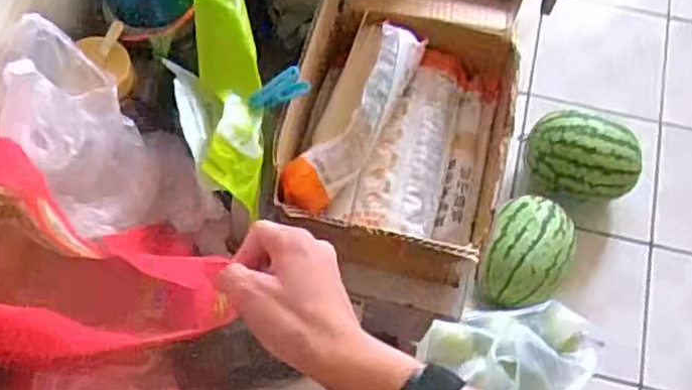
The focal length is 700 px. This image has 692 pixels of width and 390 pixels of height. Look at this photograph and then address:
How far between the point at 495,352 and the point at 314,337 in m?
0.78

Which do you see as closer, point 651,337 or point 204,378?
point 204,378

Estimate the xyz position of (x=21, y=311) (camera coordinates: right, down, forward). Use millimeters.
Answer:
(-213, 77, 454)

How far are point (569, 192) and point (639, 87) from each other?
1.039 ft

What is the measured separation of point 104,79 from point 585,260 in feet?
3.66

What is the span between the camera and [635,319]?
1361 mm

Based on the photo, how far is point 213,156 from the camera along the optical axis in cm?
57.0

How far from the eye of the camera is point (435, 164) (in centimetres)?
75.6

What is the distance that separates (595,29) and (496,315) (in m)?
0.67

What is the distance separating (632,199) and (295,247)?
1.11 meters

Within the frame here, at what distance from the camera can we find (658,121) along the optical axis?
144.9 cm

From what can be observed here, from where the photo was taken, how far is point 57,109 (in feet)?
1.84

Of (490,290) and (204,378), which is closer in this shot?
(204,378)

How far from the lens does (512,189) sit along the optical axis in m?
1.44

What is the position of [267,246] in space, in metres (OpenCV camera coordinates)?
(-0.053, 0.035, 0.472)

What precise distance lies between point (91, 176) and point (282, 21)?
0.899 ft

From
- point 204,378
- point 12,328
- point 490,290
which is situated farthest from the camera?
point 490,290

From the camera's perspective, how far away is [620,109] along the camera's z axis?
1.50m

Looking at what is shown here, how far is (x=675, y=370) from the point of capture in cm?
132.7

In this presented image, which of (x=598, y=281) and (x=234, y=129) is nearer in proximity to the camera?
(x=234, y=129)

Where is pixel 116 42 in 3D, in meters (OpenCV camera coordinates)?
(-0.208, -0.138, 0.630)

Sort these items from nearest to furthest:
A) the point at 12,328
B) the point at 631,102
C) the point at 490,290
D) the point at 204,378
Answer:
the point at 12,328
the point at 204,378
the point at 490,290
the point at 631,102

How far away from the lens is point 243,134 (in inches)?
23.50
